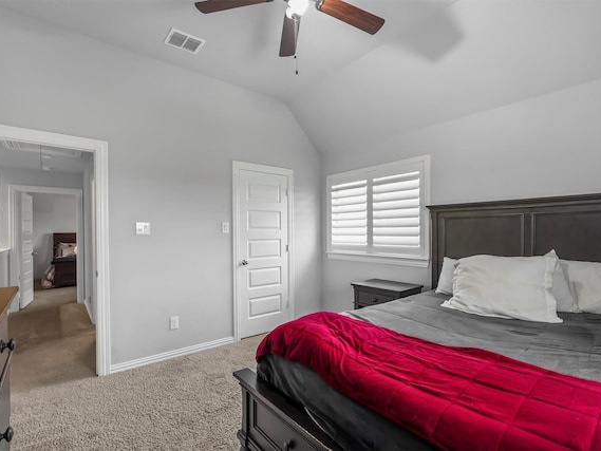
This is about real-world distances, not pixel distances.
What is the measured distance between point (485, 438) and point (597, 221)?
2211mm

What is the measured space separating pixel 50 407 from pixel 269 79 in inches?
135

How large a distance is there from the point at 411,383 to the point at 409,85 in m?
2.77

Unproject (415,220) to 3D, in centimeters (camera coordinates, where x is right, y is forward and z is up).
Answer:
(122, 340, 6)

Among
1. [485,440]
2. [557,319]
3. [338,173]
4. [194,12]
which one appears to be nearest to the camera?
[485,440]

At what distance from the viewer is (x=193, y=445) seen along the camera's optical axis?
191cm

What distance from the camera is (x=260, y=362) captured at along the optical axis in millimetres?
1733

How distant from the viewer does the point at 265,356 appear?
1700mm

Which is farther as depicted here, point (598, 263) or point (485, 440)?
point (598, 263)

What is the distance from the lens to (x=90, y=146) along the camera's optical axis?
275 cm

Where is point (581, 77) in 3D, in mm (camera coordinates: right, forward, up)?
(2031, 2322, 1070)

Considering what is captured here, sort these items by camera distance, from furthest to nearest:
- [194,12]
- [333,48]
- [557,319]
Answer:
1. [333,48]
2. [194,12]
3. [557,319]

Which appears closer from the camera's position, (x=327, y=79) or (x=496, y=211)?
(x=496, y=211)

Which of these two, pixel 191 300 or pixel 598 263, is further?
pixel 191 300

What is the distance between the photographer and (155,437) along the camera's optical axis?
198cm

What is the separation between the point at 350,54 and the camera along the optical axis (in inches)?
116

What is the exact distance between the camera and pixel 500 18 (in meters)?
2.24

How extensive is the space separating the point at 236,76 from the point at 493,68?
93.8 inches

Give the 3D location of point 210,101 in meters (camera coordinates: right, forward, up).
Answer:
(-0.96, 3.43, 1.32)

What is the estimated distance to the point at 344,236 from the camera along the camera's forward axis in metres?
4.17

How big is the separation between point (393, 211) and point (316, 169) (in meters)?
1.33

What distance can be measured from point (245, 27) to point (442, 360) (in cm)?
268

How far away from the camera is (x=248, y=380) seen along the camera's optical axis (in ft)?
5.60
